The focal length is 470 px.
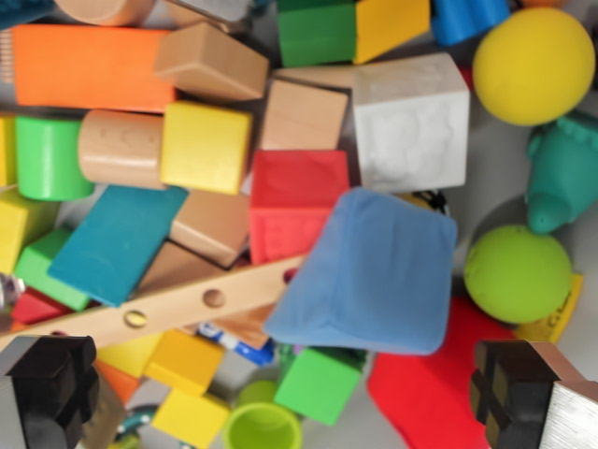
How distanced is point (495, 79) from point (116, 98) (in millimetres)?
213

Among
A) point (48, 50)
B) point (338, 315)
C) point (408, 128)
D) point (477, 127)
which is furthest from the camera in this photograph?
point (477, 127)

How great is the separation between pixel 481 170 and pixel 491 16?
0.096 metres

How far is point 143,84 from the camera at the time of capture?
27.4cm

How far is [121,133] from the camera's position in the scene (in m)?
0.266

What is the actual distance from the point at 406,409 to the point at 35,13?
30.7 cm

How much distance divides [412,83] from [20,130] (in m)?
0.219

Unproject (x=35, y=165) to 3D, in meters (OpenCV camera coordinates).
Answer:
(-0.155, -0.035, 0.272)

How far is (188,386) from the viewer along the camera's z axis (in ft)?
1.035

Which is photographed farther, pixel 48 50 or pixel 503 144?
pixel 503 144

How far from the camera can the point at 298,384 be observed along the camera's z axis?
0.317 m

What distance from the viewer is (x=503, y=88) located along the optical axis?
254 millimetres

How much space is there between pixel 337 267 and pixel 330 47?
0.123 m

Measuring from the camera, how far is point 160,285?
0.982 ft

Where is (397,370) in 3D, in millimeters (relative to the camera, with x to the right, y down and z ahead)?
(56, 90, 295)

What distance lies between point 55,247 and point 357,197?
19.1cm

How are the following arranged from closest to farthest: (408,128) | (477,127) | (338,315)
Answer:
(338,315), (408,128), (477,127)

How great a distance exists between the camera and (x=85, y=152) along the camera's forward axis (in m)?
0.266

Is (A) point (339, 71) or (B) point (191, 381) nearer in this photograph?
(A) point (339, 71)

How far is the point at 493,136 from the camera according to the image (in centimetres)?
30.3

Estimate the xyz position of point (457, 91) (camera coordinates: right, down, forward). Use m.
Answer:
(0.072, -0.065, 0.229)

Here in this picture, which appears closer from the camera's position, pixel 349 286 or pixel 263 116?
pixel 349 286

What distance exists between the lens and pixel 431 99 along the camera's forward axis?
0.231m
